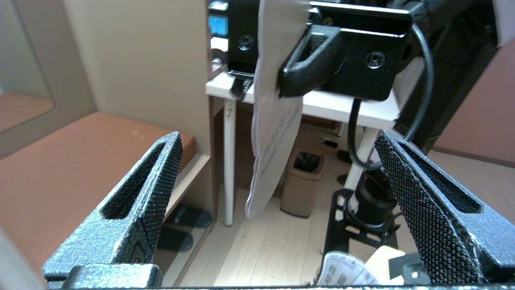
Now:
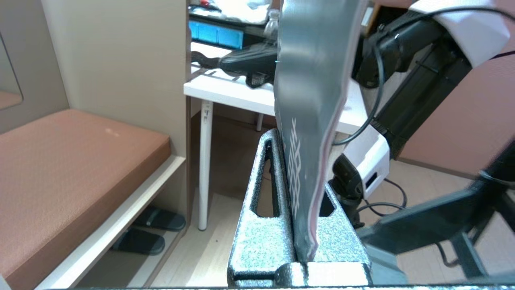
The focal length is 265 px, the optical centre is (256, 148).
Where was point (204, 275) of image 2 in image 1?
[232, 271]
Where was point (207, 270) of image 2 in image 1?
[235, 266]
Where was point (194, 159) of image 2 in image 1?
[219, 157]
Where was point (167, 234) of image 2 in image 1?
[195, 231]
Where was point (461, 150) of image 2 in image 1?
[500, 136]
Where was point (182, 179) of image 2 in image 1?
[208, 176]
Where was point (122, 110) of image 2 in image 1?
[147, 111]
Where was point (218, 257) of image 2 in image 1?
[245, 253]
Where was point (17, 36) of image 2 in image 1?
[46, 45]
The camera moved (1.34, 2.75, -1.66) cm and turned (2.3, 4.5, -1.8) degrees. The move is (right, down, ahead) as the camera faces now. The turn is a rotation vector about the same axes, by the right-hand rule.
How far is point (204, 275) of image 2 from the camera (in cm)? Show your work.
Match in image 1: (232, 271)
Lens distortion: small
Without the rotation = (232, 271) rotated by (-2.3, -4.5, 1.8) degrees = (206, 284)
Parallax in y = 284 - 275 = 9 px, too small to triangulate
Estimated depth ≈ 105.5 cm
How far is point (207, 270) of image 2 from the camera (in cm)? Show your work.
Match in image 1: (235, 266)
Lens distortion: small
Without the rotation = (235, 266) rotated by (-2.3, -4.5, 1.8) degrees = (209, 279)
Parallax in y = 279 - 270 = 9 px, too small to triangulate
Estimated depth ≈ 107.3 cm
